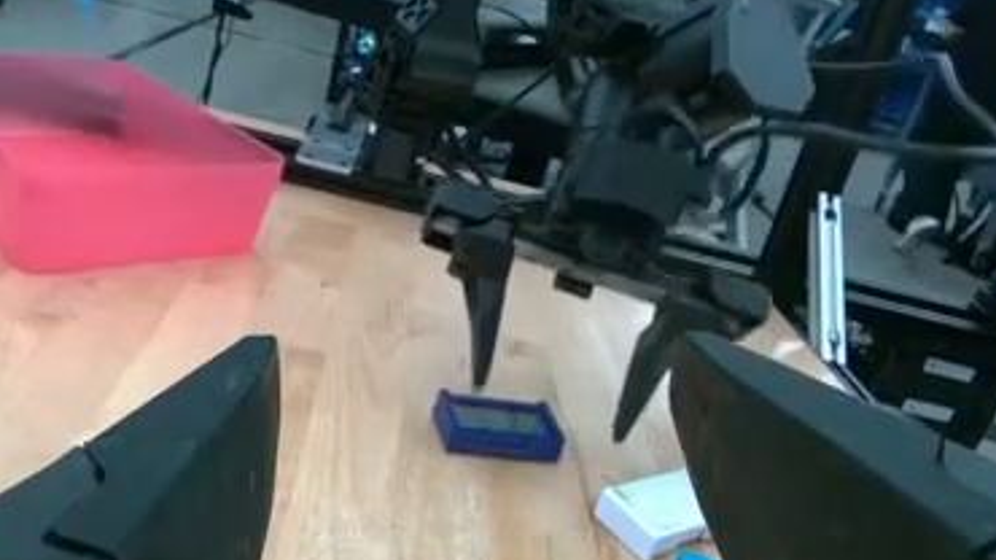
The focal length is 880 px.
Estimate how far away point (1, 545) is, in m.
0.059
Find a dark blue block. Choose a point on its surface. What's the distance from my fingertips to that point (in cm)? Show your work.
Where the fingertips would meet: at (473, 364), depth: about 11.0 cm
Dark blue block: at (499, 426), depth: about 44.2 cm
Forward = object depth - fingertip depth = 44.2 - 11.0 = 33.2 cm
Right of the fingertips: about 4.4 cm
Down from the fingertips: about 9.0 cm
Straight-line distance = sqrt(forward^2 + right^2 + down^2) = sqrt(33.2^2 + 4.4^2 + 9.0^2) = 34.7 cm
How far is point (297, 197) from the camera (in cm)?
73.0
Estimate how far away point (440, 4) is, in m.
0.708
